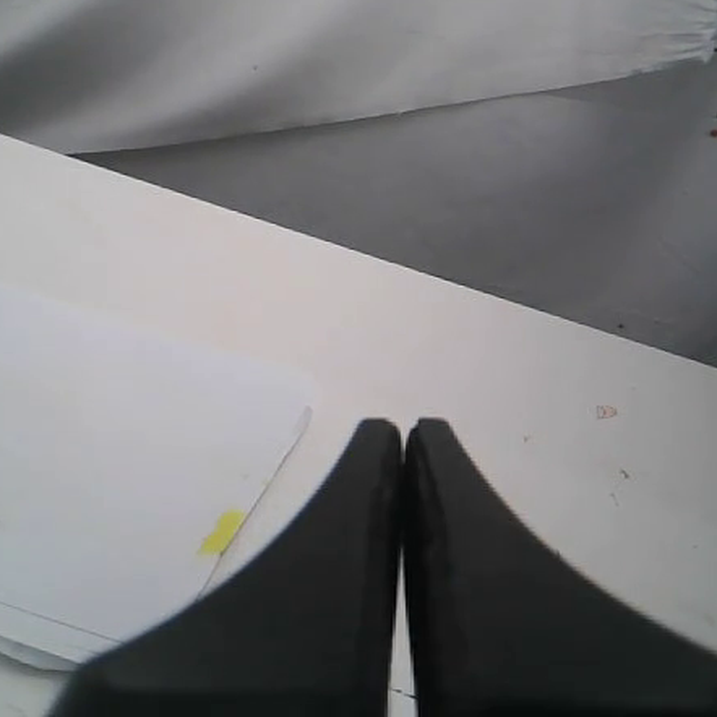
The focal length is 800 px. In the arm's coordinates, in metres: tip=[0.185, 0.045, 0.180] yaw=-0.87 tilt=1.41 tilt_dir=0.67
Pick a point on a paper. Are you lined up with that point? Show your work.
Paper: pixel (62, 450)
Going straight down, the gripper lands: below the picture
Offset right in the picture ≈ -0.118 m
Offset up in the picture ≈ 0.223 m
Picture right, in the arm's axes = (cos(yaw), sin(yaw)) = (cos(-0.87), sin(-0.87)) = (0.645, -0.764)
Picture up, in the arm's axes = (-sin(yaw), cos(yaw)) = (0.764, 0.645)
Move = offset right · picture right + offset up · picture up = -0.118 · (0.645, -0.764) + 0.223 · (0.764, 0.645) = (0.094, 0.234) m
New position = tip + move = (0.185, 0.045) + (0.094, 0.234) = (0.279, 0.279) m
Length of the move = √(0.094² + 0.234²) = 0.252 m
Lined up (within 0.02 m)? 0.252 ≥ 0.02, so no
